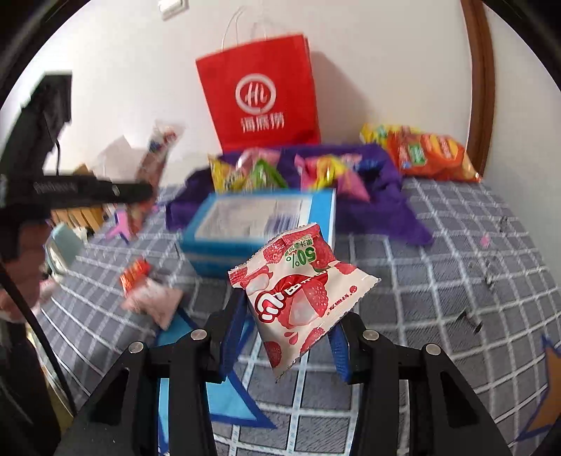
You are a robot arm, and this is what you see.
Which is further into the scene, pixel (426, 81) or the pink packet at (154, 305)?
Pixel (426, 81).
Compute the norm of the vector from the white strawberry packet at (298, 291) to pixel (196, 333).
0.051 meters.
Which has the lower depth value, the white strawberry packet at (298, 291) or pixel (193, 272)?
The white strawberry packet at (298, 291).
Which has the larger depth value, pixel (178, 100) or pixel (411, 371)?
Pixel (178, 100).
